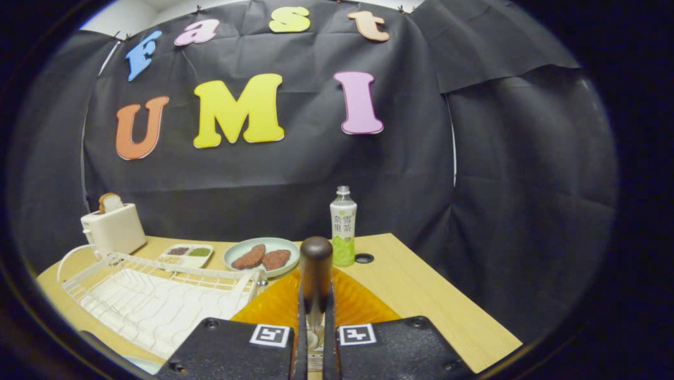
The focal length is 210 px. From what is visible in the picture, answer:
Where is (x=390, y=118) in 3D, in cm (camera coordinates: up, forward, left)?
(33.0, 76.7, -22.3)

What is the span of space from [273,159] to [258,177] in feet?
0.29

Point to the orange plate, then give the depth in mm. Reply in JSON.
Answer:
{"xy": [278, 305], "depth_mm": 87}

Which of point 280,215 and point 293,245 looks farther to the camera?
point 280,215

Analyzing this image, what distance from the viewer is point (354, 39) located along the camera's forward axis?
27.77 inches

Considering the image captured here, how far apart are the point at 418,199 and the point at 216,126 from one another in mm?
852

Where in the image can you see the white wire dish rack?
(157, 299)

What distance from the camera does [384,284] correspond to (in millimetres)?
388

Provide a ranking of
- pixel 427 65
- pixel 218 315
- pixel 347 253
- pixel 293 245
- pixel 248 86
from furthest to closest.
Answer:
1. pixel 427 65
2. pixel 248 86
3. pixel 293 245
4. pixel 347 253
5. pixel 218 315

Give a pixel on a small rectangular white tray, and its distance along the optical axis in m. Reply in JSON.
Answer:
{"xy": [187, 254], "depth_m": 0.454}

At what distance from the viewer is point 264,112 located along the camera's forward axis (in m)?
0.67

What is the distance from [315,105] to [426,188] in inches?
22.75

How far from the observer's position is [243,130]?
0.66 m

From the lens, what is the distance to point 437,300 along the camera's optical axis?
0.985 ft

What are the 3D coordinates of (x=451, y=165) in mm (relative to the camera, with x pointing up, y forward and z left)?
(122, 807, -511)

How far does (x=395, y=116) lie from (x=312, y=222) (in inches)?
23.02

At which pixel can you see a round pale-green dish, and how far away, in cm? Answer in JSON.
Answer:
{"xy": [237, 254], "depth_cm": 49.8}

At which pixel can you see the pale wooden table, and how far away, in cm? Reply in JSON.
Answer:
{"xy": [432, 299], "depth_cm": 31.1}

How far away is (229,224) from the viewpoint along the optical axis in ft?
2.20

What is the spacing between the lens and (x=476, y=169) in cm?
68.1

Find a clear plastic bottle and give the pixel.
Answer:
[343,227]

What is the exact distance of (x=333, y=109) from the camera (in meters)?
0.71

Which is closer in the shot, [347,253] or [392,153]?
[347,253]
